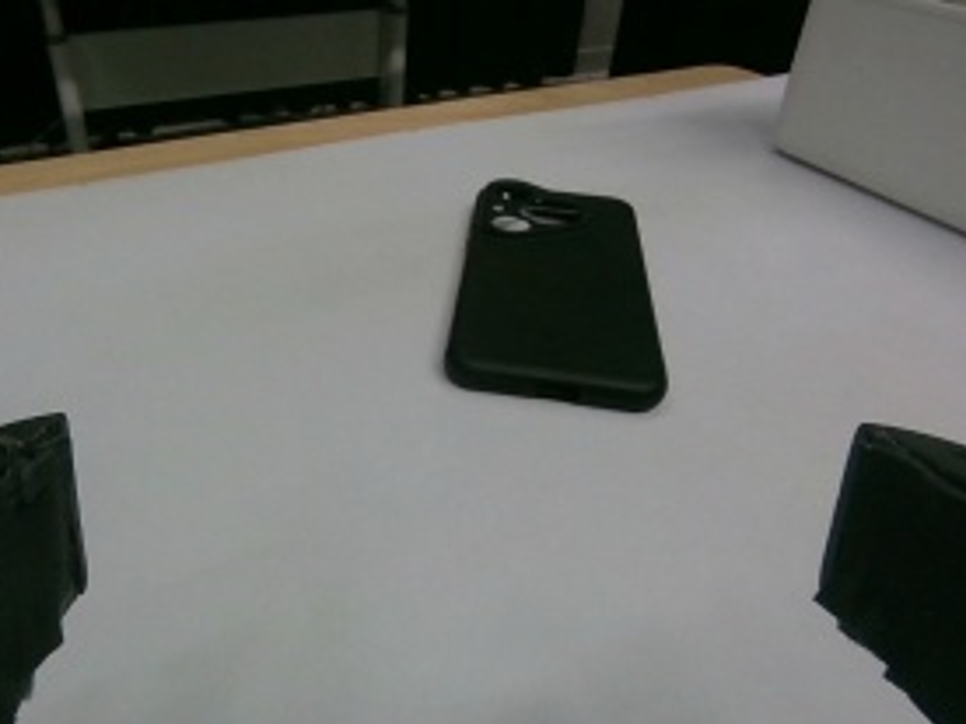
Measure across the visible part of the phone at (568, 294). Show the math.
Actual span ≈ 7.5 cm
Edge pixels: (462, 280), (653, 306)
Span in pixels = sqrt((653 - 462)^2 + (306 - 280)^2) = 193 px
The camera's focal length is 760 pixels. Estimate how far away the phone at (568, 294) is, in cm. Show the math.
Distance = focal length * actual span / span in pixels = 760 * 7.5 / 193 = 29.5 cm
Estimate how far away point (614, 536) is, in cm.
21.7
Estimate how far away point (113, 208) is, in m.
0.369
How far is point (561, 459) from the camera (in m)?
0.241
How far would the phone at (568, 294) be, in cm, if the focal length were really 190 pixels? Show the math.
Distance = focal length * actual span / span in pixels = 190 * 7.5 / 193 = 7.4 cm
